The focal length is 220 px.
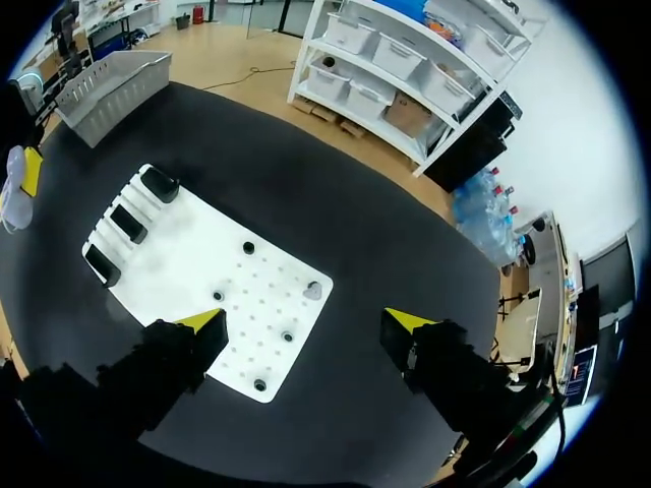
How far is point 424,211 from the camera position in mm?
324

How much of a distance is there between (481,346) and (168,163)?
59.8 cm

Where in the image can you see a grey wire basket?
[113, 82]

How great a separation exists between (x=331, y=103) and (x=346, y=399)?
161.2 centimetres

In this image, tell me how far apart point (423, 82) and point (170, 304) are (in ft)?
4.958

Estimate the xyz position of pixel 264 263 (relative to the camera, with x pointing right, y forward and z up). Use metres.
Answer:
(-0.050, 0.224, -0.028)

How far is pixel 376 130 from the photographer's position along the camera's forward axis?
1.343 meters

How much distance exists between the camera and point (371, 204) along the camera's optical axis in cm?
29.6

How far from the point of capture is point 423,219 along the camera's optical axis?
1.039ft

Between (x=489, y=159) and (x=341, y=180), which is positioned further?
(x=489, y=159)

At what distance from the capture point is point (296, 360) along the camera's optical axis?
200 millimetres

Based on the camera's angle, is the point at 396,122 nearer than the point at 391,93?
No

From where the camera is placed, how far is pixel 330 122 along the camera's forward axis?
1.473 meters

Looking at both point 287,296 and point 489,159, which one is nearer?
point 287,296

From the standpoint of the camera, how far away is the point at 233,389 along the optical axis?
0.559ft

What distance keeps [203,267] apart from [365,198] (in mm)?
228

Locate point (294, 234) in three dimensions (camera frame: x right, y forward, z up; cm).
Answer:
(-2.1, 25.0, 0.3)

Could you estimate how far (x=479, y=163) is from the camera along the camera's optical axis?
116.2cm
